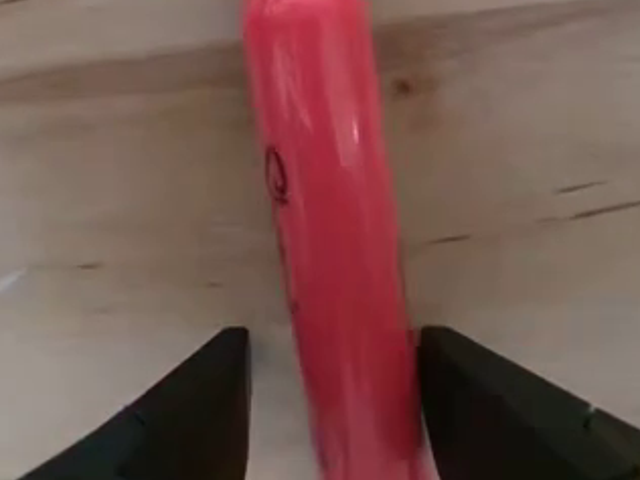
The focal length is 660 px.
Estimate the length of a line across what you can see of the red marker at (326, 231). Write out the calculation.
True size: about 1.6 cm
Edge pixels: (279, 240), (393, 220)
Apparent size = sqrt((393 - 279)^2 + (240 - 220)^2) = 116 px
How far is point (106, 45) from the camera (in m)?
0.096
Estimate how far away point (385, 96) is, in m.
0.097
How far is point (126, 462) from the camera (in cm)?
6.2
